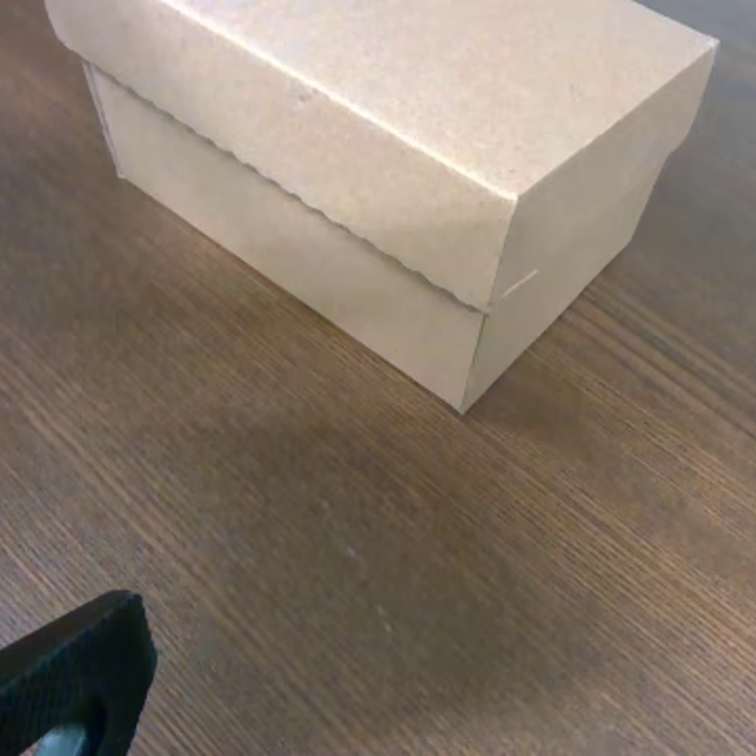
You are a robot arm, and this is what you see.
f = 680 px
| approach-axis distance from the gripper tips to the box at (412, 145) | 0.118m. |
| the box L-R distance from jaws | Left 0.018m. |
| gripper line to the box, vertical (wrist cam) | Up 0.051m. |
